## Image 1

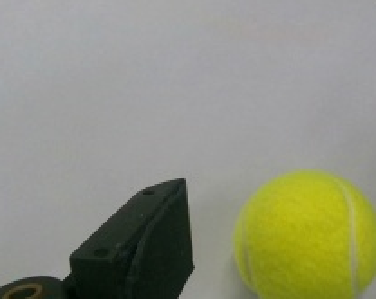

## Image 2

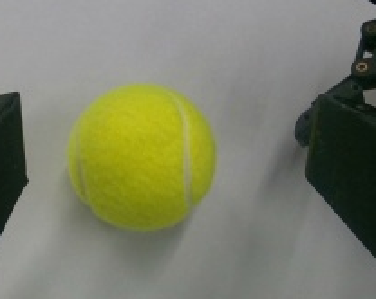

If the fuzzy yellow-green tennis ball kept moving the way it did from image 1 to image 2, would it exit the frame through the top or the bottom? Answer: The top
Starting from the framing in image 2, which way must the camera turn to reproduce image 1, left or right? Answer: Left
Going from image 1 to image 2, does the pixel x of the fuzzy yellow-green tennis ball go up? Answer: No
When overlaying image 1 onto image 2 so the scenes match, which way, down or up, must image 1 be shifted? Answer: Up
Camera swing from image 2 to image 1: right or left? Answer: Left
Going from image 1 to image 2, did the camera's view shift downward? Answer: Yes
